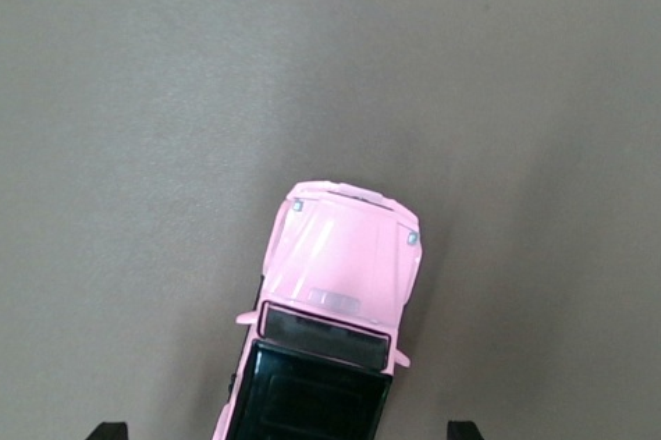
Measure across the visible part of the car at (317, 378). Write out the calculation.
True size ~ 4.4 cm
Endpoints: (240, 362), (385, 394)
Size in the image = sqrt((385 - 240)**2 + (394 - 362)**2) = 148 px
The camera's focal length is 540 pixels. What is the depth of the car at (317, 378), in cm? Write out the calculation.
Distance = focal length * true size / size in the image = 540 * 4.4 / 148 = 16.1 cm
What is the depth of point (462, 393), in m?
0.206
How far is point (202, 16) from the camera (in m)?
0.194
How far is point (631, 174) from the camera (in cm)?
20.2
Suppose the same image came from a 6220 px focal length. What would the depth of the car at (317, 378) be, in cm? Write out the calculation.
Distance = focal length * true size / size in the image = 6220 * 4.4 / 148 = 184.9 cm
